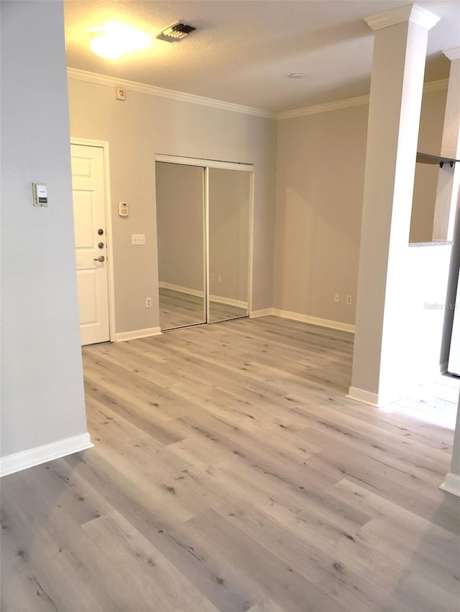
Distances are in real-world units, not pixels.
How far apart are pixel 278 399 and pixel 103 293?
241 cm

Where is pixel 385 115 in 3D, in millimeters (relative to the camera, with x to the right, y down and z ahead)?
(1051, -1286, 3070)

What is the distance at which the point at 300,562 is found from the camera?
1.83 m

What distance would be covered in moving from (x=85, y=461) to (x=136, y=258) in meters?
2.87

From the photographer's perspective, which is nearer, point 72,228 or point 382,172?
point 72,228

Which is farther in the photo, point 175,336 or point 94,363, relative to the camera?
point 175,336

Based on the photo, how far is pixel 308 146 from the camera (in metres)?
5.79

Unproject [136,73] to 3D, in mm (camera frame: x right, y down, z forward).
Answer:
(-902, -2240, 4375)

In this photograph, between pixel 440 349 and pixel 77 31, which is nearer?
pixel 77 31

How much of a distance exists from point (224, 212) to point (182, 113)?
1280 millimetres

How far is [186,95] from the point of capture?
510 centimetres

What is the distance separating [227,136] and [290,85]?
3.66 ft

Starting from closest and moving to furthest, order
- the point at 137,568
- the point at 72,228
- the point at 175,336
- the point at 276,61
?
the point at 137,568, the point at 72,228, the point at 276,61, the point at 175,336

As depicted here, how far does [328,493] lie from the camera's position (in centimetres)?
229

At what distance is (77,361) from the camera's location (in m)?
2.61

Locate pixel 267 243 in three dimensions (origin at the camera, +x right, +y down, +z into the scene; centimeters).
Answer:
(53, -87, 633)

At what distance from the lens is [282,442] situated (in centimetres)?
281

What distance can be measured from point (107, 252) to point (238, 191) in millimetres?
2010

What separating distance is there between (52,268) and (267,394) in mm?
1888

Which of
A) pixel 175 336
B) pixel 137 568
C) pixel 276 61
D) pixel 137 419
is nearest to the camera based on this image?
pixel 137 568

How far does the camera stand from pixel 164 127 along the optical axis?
503 centimetres

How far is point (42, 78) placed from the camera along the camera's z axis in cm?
230

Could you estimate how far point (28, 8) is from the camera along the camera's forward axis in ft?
7.24
